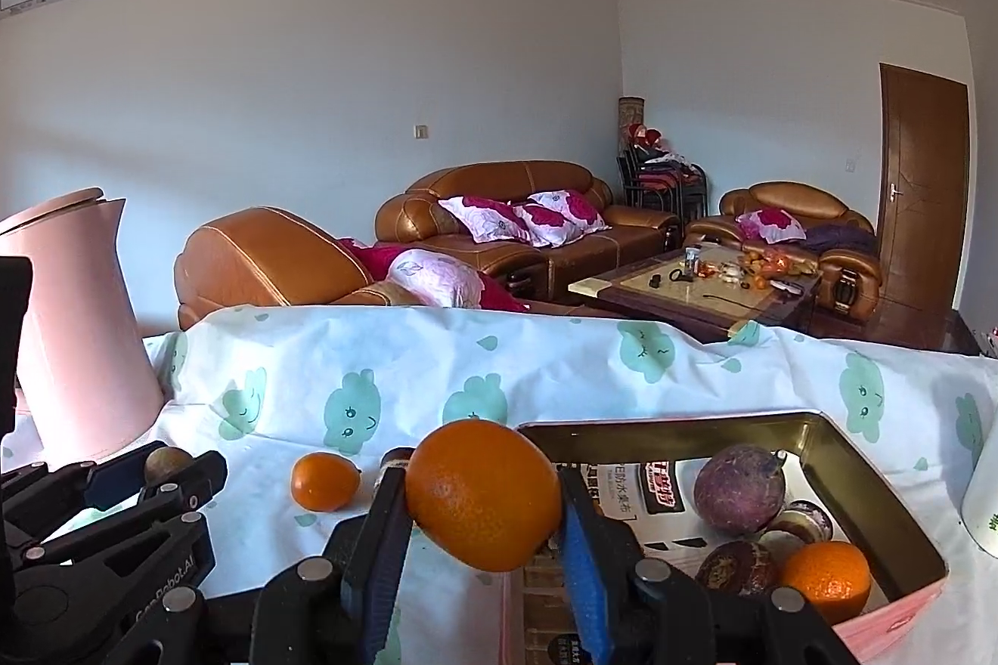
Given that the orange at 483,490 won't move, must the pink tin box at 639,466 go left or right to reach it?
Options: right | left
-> left
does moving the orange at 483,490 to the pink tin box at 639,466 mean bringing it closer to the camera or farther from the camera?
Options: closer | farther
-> farther
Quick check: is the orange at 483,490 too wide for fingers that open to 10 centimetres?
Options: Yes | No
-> No
